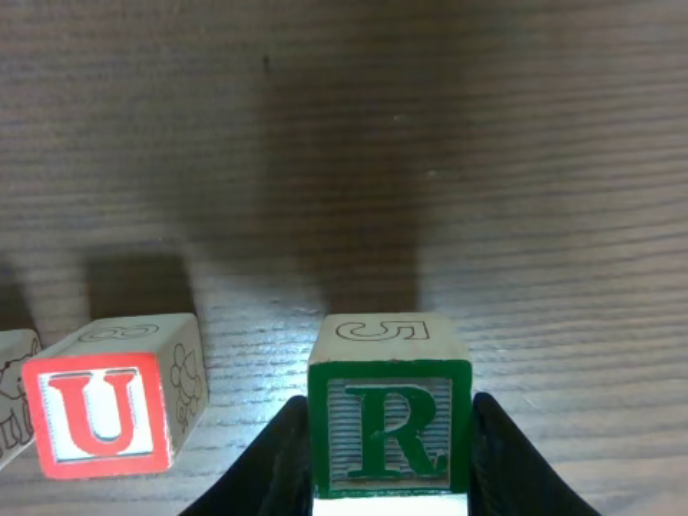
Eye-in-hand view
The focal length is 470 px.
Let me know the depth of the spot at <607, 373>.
0.141 m.
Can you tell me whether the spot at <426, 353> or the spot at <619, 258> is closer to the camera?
The spot at <426, 353>.
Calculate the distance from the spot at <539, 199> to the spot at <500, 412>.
0.073 m.
